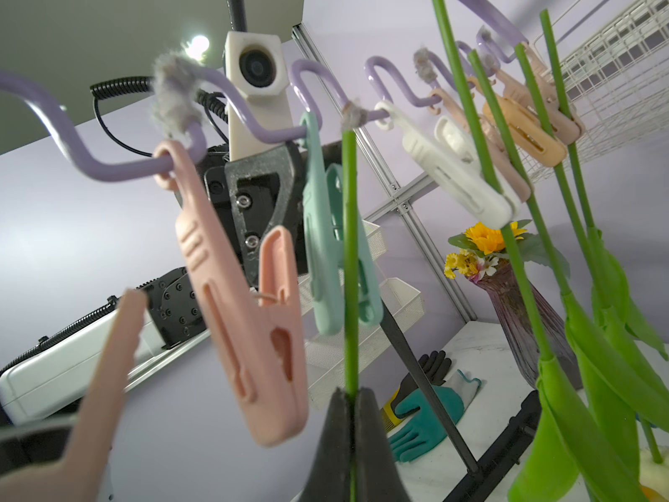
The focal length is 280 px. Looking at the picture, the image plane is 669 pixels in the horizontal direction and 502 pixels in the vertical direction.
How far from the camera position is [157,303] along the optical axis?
0.842ft

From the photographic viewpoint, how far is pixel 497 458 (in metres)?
0.385

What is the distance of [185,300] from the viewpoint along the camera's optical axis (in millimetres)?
250

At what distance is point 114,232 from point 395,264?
690mm

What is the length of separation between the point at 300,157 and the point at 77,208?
0.785 m

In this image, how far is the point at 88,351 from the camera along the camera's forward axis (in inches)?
11.23

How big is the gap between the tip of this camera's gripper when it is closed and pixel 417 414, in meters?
0.588

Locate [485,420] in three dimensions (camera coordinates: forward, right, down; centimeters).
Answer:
(47.6, 26.1, 27.2)

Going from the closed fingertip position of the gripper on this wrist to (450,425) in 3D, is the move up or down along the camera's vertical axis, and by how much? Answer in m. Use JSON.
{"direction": "down", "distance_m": 0.171}

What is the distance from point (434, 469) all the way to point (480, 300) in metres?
0.420

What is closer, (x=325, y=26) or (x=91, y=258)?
(x=91, y=258)

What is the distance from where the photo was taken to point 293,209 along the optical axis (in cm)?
11.2

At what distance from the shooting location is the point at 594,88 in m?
0.316

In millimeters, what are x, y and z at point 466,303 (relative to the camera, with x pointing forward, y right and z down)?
(789, 382, 138)

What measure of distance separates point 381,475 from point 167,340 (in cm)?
25.2

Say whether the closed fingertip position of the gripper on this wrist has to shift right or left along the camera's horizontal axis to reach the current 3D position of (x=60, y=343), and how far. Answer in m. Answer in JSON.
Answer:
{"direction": "left", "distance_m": 0.265}

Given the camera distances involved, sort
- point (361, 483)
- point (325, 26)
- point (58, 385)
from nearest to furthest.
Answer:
1. point (361, 483)
2. point (58, 385)
3. point (325, 26)

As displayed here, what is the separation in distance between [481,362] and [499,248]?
1.102 feet

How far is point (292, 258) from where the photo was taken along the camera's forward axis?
0.323 feet

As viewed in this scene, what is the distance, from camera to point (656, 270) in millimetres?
375

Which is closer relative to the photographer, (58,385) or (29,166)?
(58,385)

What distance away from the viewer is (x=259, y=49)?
0.172 m

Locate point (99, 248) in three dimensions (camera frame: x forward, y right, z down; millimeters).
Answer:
(655, -518, -6)

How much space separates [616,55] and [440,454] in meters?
0.570

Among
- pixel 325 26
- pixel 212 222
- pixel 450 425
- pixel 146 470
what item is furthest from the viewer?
pixel 325 26

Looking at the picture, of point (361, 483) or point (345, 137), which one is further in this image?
point (345, 137)

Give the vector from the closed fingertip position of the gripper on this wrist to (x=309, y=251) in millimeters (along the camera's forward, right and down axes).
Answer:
(4, -15, -49)
